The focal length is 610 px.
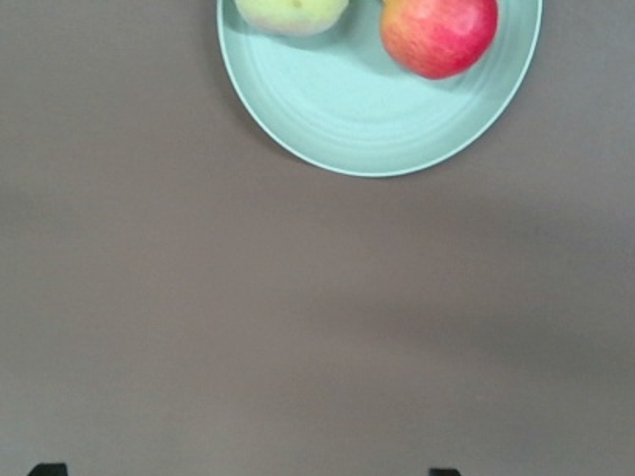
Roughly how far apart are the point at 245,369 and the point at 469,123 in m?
0.288

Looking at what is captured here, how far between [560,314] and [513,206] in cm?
11.2

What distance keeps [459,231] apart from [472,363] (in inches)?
5.04

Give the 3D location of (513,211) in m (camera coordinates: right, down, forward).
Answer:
(0.160, -0.021, 0.505)

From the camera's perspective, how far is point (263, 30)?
1.357ft

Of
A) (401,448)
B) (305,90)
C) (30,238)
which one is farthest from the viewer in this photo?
(401,448)

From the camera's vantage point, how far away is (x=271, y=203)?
19.67 inches

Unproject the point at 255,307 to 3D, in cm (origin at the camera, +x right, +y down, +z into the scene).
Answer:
(-5.5, 6.1, 53.1)

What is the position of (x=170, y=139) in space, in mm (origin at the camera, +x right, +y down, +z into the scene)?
(-117, -78, 481)

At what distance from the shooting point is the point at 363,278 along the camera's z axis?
1.716 feet

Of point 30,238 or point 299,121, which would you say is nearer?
point 299,121

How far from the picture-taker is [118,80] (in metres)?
0.466

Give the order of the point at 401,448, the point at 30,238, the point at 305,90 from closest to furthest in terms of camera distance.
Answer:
the point at 305,90
the point at 30,238
the point at 401,448

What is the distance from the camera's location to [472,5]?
385 mm

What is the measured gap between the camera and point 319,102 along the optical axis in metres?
0.469

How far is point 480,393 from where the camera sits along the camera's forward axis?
1.847ft

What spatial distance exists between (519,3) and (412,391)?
33.6 cm

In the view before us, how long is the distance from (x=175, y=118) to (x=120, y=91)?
0.152 ft

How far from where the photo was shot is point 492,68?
458 millimetres

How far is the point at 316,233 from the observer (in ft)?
1.670

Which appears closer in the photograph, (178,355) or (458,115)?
(458,115)

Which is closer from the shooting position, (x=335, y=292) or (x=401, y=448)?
(x=335, y=292)

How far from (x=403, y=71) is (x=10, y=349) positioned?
422 mm
